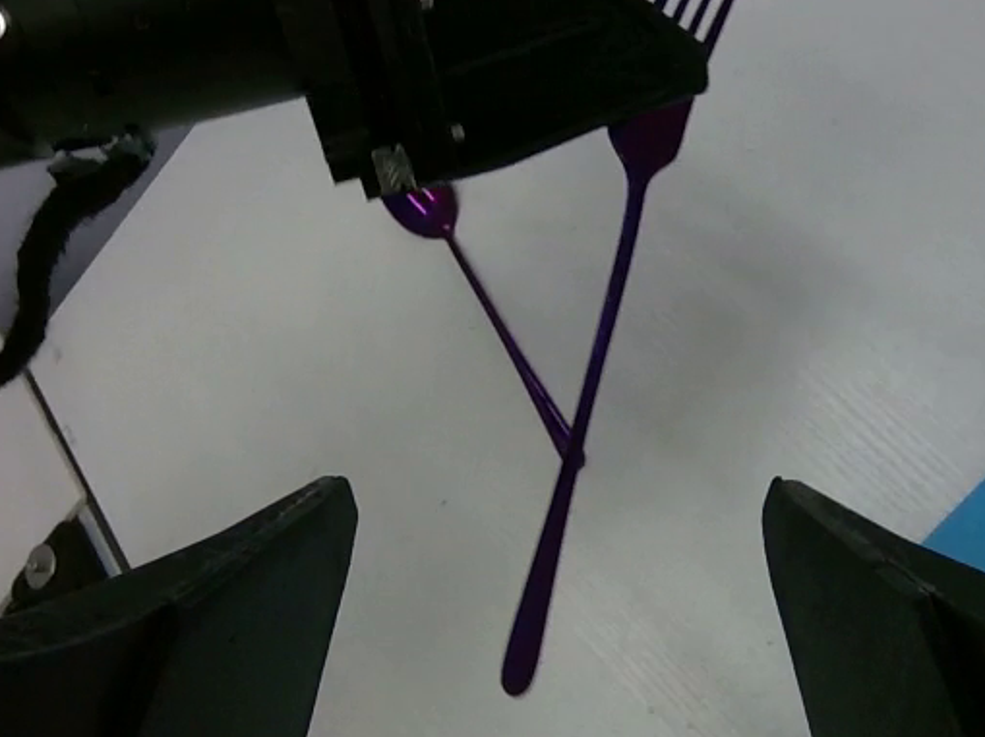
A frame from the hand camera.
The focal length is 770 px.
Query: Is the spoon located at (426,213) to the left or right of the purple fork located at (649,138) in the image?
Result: Left.
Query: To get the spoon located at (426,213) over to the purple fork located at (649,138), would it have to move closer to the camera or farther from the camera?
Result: Closer.
